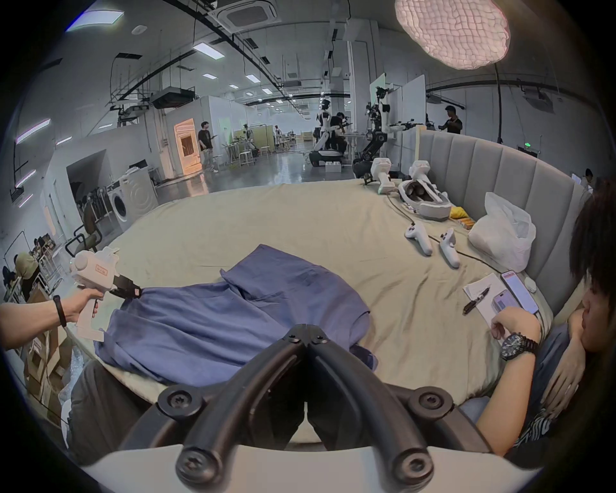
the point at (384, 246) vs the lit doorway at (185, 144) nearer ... The point at (384, 246)
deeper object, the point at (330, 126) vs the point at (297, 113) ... The point at (297, 113)
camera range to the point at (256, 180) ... 3.46 meters
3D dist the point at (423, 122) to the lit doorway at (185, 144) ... 8.08 meters
